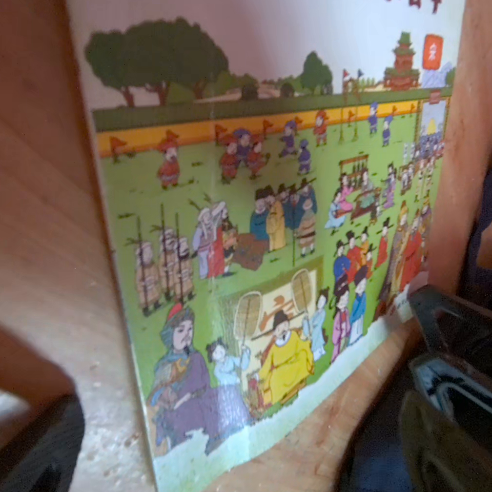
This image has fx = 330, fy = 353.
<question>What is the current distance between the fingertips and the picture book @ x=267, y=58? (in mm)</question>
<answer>101mm</answer>
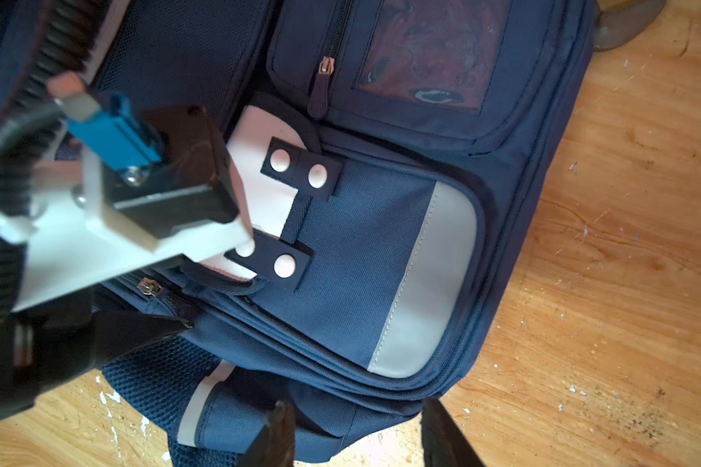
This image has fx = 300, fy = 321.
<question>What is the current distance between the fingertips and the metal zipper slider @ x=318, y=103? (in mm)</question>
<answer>167mm</answer>
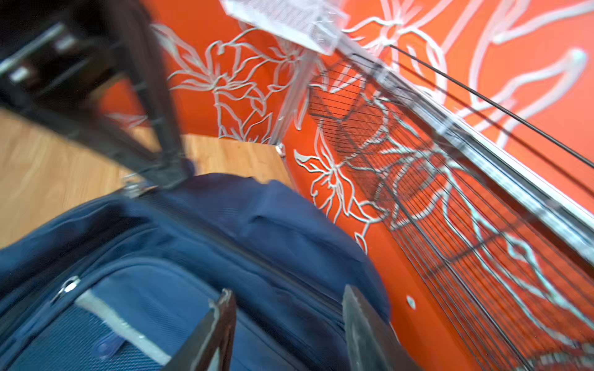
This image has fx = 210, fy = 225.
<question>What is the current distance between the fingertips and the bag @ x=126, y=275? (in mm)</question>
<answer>100mm</answer>
